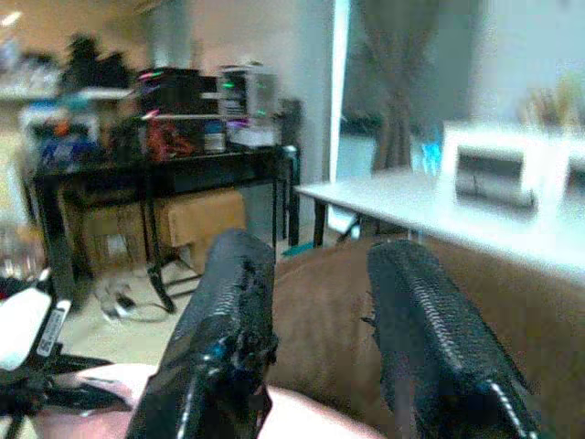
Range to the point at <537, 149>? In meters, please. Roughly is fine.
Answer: 1.16 meters
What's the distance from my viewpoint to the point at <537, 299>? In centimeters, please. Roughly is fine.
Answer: 54 centimeters
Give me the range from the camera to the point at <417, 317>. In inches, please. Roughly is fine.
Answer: 3 inches
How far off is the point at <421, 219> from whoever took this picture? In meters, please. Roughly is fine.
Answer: 0.87 meters
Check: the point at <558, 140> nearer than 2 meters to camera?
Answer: yes
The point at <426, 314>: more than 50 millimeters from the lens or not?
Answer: yes
